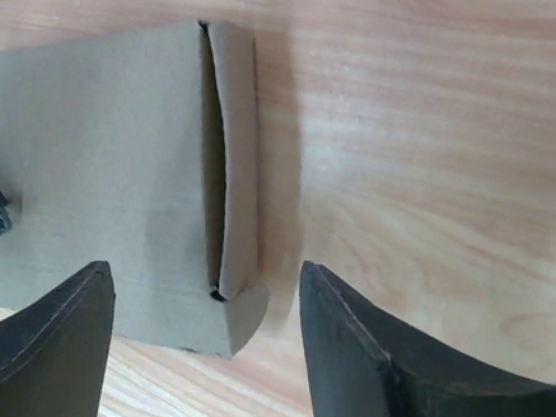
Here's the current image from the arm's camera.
From the camera's viewpoint, is the spot at pixel [201, 369] closer in than the spot at pixel [367, 56]? Yes or no?
Answer:
No
How far apart, point to point, are the spot at pixel [367, 56] and the spot at pixel [294, 55]? [inches] Number only.
Answer:
0.9
How far into the scene is the spot at pixel [330, 153], counting from the camera? [inches] Number only.
Answer:
6.8
Estimate how far from the lens the spot at pixel [5, 197] is. [inches] Number only.
Answer:
7.8
What is the direct line distance between the spot at pixel [330, 153] and the spot at pixel [201, 369]? [inches] Number only.
Answer:
3.9
I want to know how far the spot at pixel [20, 59] is from the camera. [inches] Number only.
Answer:
7.2
Where along the depth axis is the spot at pixel [75, 267], counting from the camera? [inches] Number only.
Answer:
7.4
